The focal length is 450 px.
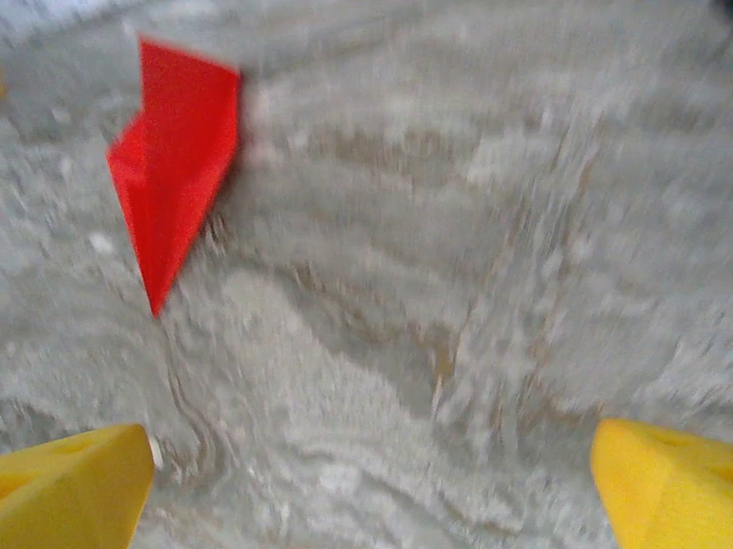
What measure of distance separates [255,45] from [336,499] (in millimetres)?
350

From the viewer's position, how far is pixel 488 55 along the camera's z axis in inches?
11.42

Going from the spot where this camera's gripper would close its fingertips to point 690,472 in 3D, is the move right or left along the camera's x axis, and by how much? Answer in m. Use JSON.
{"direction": "right", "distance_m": 0.048}

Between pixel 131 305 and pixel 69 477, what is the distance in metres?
0.29

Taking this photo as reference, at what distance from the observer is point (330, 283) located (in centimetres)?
28.0

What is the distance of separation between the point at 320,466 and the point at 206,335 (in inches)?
4.62

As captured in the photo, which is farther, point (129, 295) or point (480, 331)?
point (129, 295)

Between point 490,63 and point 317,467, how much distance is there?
0.27 m

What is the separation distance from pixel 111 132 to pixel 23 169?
114 mm

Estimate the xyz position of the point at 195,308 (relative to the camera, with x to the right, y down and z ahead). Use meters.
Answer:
(-0.120, 0.023, 0.311)

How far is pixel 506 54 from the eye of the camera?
0.29 metres

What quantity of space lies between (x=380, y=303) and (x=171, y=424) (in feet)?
0.52

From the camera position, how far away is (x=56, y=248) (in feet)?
1.26

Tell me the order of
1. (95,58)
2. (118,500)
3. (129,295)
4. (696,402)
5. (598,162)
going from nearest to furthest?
(118,500), (696,402), (598,162), (129,295), (95,58)

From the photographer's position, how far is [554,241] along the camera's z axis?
0.787 ft

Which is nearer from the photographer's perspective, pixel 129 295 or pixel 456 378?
pixel 456 378

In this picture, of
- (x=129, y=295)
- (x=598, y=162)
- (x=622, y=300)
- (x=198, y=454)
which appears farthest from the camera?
(x=129, y=295)

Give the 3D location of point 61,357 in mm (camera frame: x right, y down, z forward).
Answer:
(-237, 64, 342)

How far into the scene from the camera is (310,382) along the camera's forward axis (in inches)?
10.39

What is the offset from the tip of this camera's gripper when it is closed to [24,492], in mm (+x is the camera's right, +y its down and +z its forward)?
(-52, -3, -28)

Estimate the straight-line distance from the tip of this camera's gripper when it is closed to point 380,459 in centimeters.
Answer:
15.7

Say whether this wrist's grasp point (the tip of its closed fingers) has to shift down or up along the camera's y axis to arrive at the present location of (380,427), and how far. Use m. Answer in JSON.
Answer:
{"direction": "down", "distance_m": 0.047}

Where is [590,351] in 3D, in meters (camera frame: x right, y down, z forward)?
(0.109, 0.038, 0.218)

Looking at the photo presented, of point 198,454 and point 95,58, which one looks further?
point 95,58

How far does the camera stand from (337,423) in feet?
0.82

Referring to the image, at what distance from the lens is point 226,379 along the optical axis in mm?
285

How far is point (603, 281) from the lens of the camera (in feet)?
0.74
